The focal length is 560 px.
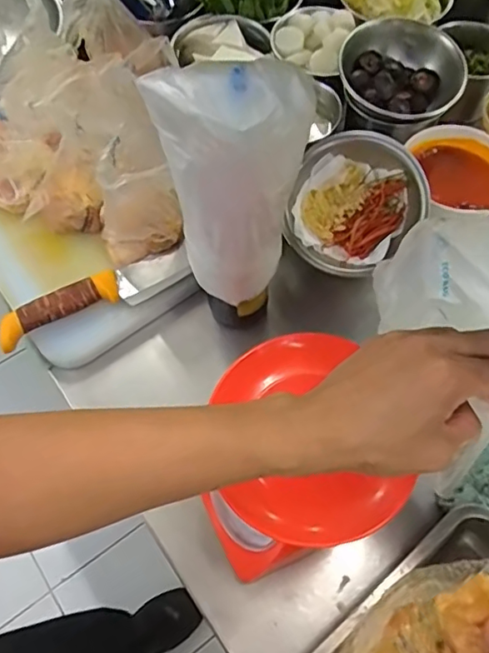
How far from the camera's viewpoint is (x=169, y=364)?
66.0 cm

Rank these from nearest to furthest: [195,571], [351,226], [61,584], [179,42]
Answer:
[195,571], [351,226], [179,42], [61,584]

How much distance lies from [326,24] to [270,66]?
414 mm

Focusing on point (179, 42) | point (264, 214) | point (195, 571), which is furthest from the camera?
point (179, 42)

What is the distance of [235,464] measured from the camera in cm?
31.4

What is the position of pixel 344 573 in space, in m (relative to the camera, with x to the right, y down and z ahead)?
(0.097, 0.240, 0.540)

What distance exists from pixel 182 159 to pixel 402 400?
249 mm

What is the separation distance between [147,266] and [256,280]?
192 millimetres

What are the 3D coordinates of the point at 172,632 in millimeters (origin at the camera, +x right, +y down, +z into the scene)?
(-161, 688, 1258)

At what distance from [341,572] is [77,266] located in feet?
1.545

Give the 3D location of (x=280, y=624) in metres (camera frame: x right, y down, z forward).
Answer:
(0.034, 0.278, 0.521)

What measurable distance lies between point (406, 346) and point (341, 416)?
5.6 cm

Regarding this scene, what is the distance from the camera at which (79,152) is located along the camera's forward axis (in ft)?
2.055

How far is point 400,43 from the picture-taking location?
69.2 centimetres

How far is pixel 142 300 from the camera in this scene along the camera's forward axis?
2.110 feet

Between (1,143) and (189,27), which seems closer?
(1,143)

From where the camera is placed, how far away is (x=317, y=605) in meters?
0.529

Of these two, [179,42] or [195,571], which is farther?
[179,42]

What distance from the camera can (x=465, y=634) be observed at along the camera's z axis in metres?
0.358

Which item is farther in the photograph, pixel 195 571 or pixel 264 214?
pixel 195 571

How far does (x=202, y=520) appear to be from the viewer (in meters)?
0.611

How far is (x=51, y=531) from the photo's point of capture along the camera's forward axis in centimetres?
30.4

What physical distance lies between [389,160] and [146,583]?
1206 mm
